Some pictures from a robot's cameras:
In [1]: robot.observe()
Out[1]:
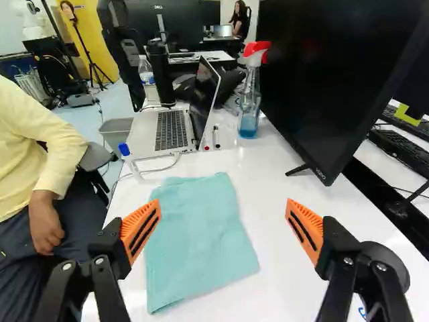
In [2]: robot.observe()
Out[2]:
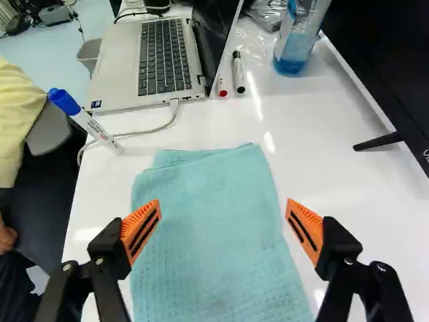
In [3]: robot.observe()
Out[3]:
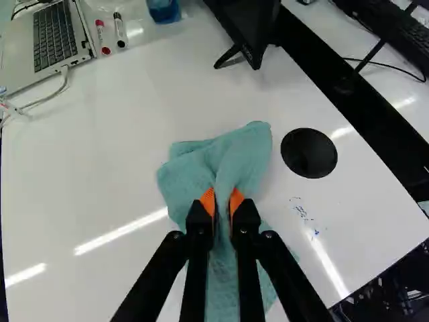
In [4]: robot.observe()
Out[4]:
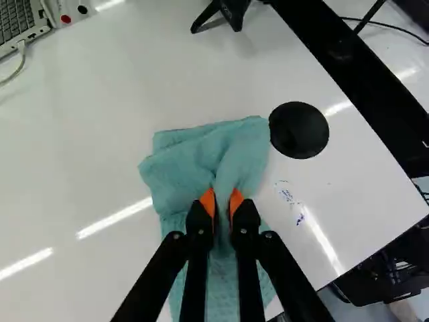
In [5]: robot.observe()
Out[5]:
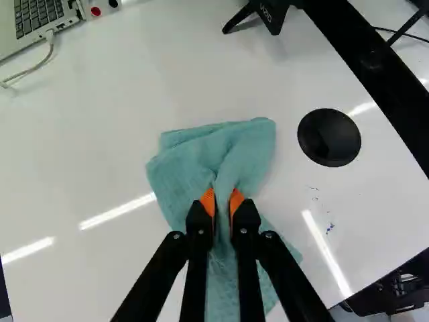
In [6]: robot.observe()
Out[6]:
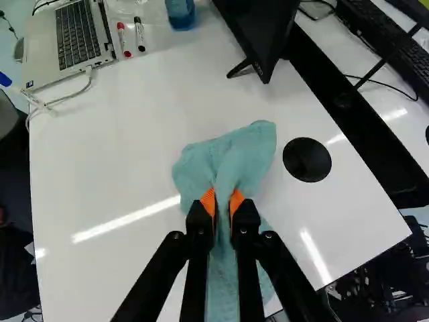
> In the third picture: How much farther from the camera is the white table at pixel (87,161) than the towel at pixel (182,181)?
by 57 mm
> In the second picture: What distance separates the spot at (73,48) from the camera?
Roughly 1705 mm.
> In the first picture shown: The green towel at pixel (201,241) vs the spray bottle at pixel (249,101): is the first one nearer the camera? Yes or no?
Yes.
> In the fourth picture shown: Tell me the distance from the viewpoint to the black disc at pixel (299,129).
Depth: 229 mm.
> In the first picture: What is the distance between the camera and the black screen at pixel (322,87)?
319 mm.
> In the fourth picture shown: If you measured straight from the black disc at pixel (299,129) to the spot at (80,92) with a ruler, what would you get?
344 mm
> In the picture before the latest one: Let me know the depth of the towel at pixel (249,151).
The towel at pixel (249,151) sits about 196 mm away.
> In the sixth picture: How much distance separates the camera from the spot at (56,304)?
225 mm from the camera.
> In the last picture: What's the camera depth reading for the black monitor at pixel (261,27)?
Close to 250 mm.
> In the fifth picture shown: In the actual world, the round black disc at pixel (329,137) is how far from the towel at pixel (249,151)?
Straight line: 127 mm.
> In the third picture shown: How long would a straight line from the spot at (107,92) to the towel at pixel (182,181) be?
Just about 261 mm.
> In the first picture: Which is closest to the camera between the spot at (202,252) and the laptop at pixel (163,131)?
the spot at (202,252)
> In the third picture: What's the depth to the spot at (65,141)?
Maybe 277 mm.
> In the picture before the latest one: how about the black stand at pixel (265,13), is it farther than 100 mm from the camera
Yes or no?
Yes.
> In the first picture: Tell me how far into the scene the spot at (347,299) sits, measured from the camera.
Depth: 82 mm.
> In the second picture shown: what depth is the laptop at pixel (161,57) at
Depth: 339 mm.
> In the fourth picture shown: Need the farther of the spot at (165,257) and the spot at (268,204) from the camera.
I think the spot at (268,204).
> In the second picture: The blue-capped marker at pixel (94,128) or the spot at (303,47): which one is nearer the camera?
Going with the blue-capped marker at pixel (94,128).
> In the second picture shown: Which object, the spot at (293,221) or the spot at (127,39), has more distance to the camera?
The spot at (127,39) is more distant.
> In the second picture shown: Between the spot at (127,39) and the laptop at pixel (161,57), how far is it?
The distance is about 122 mm.
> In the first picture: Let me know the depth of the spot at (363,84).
Its depth is about 241 mm.
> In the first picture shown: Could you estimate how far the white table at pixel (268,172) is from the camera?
Around 438 mm.
